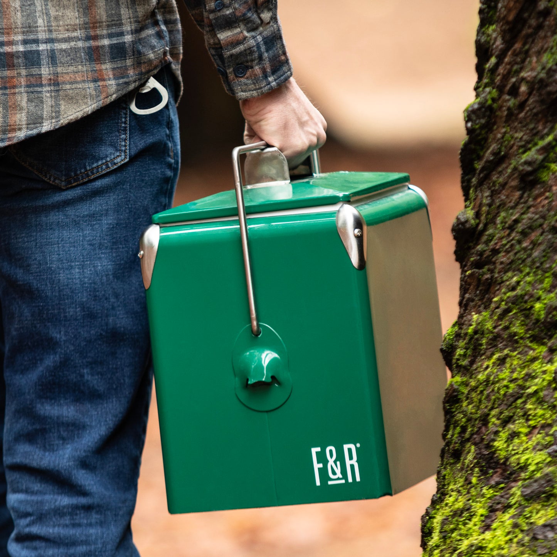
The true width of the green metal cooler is 36 cm.
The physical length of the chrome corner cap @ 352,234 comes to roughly 8 cm.
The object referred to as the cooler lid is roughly 33 cm long.
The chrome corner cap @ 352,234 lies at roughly 139 cm from the camera.
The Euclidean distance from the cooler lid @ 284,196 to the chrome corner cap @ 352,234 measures 11 cm.
